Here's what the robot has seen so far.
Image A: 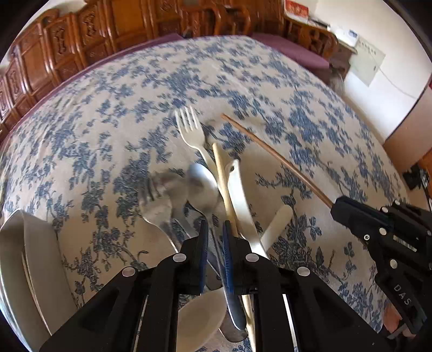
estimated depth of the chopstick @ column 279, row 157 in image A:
168 mm
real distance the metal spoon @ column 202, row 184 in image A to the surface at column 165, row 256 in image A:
73 mm
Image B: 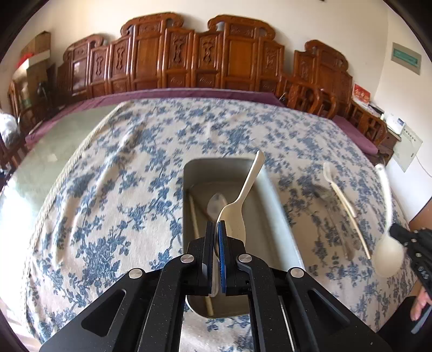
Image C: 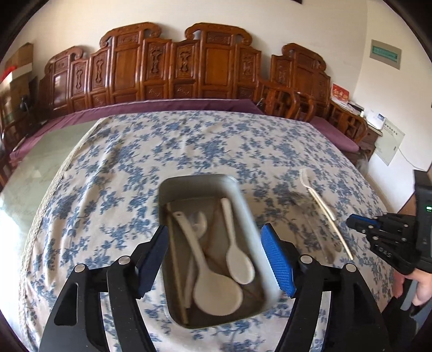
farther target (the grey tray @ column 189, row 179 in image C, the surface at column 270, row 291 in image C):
The grey tray @ column 189, row 179 in image C
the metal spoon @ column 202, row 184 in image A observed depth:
153 mm
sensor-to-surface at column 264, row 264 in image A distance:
73 mm
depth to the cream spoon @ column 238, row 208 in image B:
170 mm
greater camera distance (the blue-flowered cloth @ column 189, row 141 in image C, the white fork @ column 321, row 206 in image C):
The blue-flowered cloth
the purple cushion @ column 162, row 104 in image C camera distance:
965 mm
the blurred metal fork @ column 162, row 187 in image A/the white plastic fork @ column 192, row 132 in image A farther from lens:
The white plastic fork
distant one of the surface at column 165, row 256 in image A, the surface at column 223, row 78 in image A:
The surface at column 223, row 78 in image A
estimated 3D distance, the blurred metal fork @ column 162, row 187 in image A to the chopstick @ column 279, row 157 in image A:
124 mm
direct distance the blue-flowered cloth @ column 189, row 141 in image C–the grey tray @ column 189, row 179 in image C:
208 mm
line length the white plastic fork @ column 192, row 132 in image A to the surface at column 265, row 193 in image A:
101 mm
